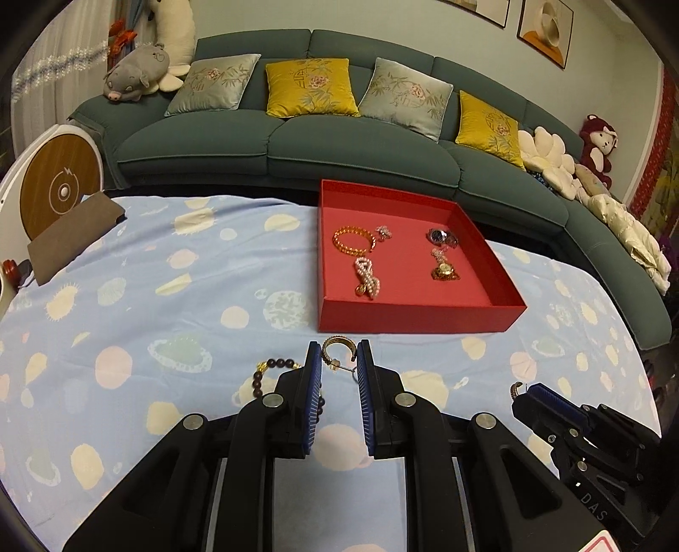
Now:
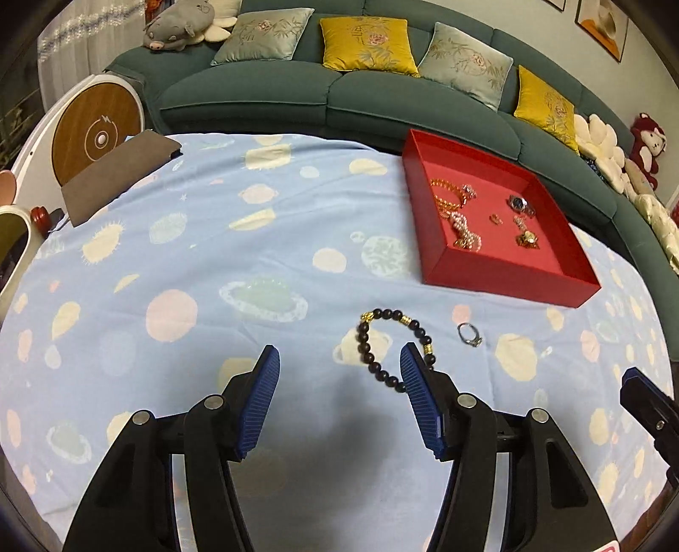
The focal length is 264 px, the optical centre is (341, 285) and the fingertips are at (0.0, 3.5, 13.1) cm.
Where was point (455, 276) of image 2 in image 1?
[350, 322]
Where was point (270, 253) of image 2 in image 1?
[186, 314]
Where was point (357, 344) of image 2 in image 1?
[252, 390]
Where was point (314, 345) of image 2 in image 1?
[217, 391]
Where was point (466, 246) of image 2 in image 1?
[365, 291]
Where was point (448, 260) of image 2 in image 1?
[333, 311]
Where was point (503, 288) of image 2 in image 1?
[403, 328]
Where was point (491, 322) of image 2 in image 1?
[391, 361]
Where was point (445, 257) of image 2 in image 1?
[328, 309]
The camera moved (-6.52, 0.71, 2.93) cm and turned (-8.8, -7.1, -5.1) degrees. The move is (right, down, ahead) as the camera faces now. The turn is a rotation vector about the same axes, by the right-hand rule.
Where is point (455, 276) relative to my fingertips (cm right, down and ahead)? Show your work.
In image 1: (350, 322)
Lens distortion: too large to triangulate
Depth by eye ≈ 21.2 cm
Right of the camera ≈ 9.9 cm
Down from the camera ≈ -0.8 cm
Offset = (right, down, depth) - fingertips = (9.9, -0.8, 21.2) - (0.0, 3.5, 13.1) = (9.9, -4.3, 8.1) cm
If I closed now, would that point be between the fingertips? no
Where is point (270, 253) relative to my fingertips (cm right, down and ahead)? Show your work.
In image 1: (186, 314)
Lens distortion: too large to triangulate
Depth by eye ≈ 22.2 cm
Right of the camera ≈ -6.2 cm
Down from the camera ≈ -2.8 cm
Offset = (right, down, depth) - fingertips = (-6.2, -2.8, 22.2) - (0.0, 3.5, 13.1) = (-6.2, -6.3, 9.1) cm
If I closed now, would that point be between the fingertips? no
